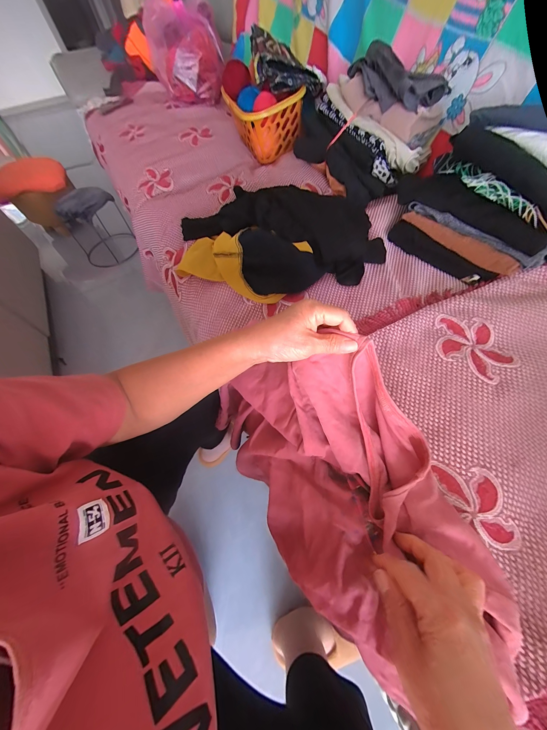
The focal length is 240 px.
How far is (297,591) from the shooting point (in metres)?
0.590

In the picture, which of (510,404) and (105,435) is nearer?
(105,435)

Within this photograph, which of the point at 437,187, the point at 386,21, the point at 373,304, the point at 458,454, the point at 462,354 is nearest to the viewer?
the point at 458,454

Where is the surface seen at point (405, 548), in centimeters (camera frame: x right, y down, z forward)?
(13.4, 18.6, 24.7)

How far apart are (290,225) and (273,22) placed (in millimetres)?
1264

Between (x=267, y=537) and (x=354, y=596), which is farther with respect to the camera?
(x=267, y=537)

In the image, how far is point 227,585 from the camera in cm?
62.4

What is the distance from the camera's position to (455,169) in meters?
0.481

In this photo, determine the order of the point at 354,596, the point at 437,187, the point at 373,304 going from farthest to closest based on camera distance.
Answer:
the point at 437,187 → the point at 373,304 → the point at 354,596

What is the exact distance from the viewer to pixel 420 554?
0.236 m

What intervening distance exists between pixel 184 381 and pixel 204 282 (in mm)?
306

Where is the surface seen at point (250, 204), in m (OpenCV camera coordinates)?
(-0.048, -0.333, 0.504)

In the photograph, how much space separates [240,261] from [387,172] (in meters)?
0.434

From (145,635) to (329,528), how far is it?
0.208 m

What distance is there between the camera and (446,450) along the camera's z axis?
1.042 feet

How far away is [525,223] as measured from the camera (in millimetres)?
400

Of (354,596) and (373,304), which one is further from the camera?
(373,304)

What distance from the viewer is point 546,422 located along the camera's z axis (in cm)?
32.1

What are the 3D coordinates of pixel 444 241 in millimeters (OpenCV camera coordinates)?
(333, -240, 473)

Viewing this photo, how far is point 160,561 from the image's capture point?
0.858 ft

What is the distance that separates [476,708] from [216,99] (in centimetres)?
180.4

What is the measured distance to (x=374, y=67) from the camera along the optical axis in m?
0.564

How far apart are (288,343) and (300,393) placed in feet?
0.265
